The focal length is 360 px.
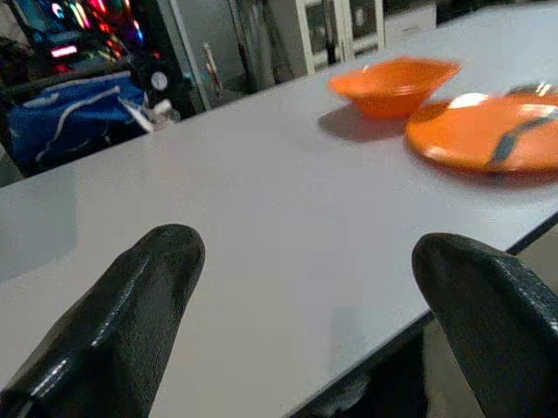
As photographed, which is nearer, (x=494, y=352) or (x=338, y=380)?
(x=494, y=352)

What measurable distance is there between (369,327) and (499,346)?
0.194 m

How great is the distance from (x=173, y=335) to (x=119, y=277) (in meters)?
0.025

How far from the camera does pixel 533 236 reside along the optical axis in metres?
0.291

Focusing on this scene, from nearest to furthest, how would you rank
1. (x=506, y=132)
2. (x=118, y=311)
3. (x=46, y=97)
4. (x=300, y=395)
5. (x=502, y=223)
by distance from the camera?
(x=118, y=311)
(x=300, y=395)
(x=502, y=223)
(x=506, y=132)
(x=46, y=97)

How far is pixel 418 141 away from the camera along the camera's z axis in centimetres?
43.4

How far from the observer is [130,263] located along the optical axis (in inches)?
2.88

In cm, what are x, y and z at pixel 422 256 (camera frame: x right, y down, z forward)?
(3.8, 1.3, 9.7)

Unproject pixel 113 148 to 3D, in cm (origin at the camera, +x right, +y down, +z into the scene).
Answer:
(-38.0, -13.5, 79.9)

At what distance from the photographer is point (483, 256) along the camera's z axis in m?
0.074

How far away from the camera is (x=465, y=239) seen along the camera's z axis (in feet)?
0.281

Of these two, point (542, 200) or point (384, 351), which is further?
point (542, 200)

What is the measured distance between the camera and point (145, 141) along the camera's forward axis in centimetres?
79.3

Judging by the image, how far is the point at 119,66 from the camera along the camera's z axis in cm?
94.4

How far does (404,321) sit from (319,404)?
0.081 meters

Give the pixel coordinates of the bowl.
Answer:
(391, 83)

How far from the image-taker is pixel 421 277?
0.099 meters

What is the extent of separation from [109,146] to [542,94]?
2.818 feet
